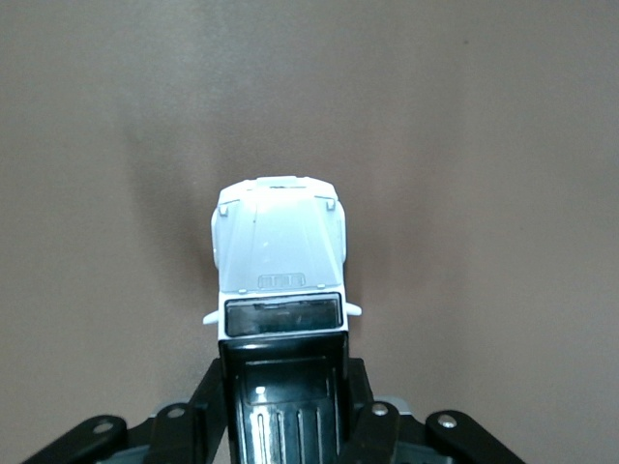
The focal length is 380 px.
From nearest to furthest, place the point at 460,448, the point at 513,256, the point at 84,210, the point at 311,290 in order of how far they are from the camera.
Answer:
1. the point at 460,448
2. the point at 311,290
3. the point at 84,210
4. the point at 513,256

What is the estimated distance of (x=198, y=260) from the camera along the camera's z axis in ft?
0.550

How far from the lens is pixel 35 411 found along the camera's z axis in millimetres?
171

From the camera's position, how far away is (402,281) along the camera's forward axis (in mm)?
178

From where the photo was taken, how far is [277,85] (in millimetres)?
159

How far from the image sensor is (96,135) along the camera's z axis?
0.510 ft

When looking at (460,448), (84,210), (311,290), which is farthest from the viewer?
(84,210)

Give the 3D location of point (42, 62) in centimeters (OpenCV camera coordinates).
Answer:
(-10.9, -7.0, 14.9)

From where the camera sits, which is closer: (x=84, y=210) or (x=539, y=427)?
(x=84, y=210)

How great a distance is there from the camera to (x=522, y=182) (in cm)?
17.6

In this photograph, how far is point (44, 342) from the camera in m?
0.166

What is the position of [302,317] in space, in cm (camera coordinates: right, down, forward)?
(-0.4, 2.9, 13.4)

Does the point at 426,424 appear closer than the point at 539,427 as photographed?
Yes

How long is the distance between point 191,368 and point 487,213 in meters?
0.158

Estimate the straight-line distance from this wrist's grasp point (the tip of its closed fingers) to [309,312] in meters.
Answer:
0.047

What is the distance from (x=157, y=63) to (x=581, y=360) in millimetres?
250

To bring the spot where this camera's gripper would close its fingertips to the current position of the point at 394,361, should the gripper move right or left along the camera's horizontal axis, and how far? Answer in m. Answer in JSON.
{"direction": "right", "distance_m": 0.051}

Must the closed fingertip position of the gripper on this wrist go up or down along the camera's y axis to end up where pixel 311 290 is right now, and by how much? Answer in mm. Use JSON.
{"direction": "up", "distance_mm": 42}

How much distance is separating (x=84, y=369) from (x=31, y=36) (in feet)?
0.467

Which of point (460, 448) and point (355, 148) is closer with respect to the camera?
point (460, 448)

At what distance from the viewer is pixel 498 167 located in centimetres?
17.4

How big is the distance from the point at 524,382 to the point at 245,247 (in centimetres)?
16.3

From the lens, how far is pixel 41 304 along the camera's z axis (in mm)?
164

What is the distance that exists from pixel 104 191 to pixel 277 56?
9.3 centimetres

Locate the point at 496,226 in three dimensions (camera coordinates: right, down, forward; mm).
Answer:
(88, -5, 179)

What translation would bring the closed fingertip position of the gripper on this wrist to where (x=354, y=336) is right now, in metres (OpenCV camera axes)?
(0.031, -0.014, 0.016)

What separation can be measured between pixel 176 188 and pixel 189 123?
0.092ft
